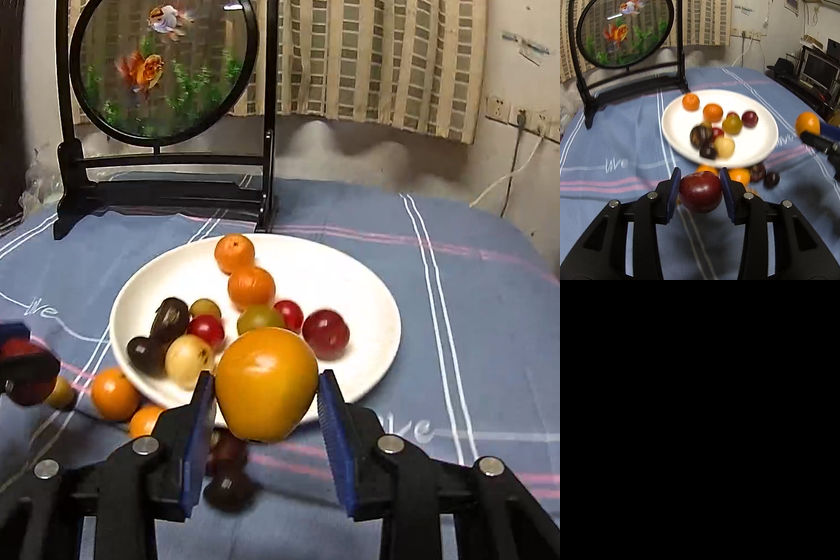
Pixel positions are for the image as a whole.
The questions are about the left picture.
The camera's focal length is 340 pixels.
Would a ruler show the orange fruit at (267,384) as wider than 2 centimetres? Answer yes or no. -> Yes.
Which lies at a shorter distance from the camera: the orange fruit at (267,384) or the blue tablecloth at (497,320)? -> The orange fruit.
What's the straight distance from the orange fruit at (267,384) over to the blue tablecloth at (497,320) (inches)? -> Approx. 12.3 inches.
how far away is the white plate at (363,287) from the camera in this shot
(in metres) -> Approx. 0.334 metres.
